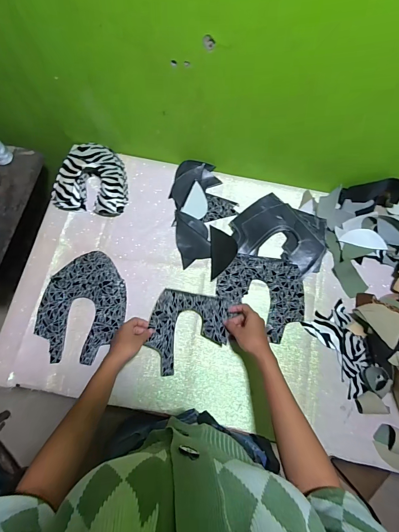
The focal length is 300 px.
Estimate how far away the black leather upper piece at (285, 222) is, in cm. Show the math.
Opposite edges: (230, 222), (324, 255)
Physical size: about 24.0 cm
Apparent size = sqrt((324 - 230)^2 + (255 - 222)^2) = 100 px
Depth = focal length * physical size / apparent size = 300 * 24.0 / 100 = 72.0 cm
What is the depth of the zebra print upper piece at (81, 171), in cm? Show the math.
Opposite edges: (52, 187), (128, 187)
Physical size: about 18.9 cm
Apparent size = 128 - 52 = 76 px
Depth = focal length * physical size / apparent size = 300 * 18.9 / 76 = 74.6 cm
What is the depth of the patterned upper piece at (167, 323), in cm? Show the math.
Opposite edges: (171, 289), (171, 375)
Physical size: about 18.7 cm
Apparent size = 375 - 289 = 86 px
Depth = focal length * physical size / apparent size = 300 * 18.7 / 86 = 65.2 cm
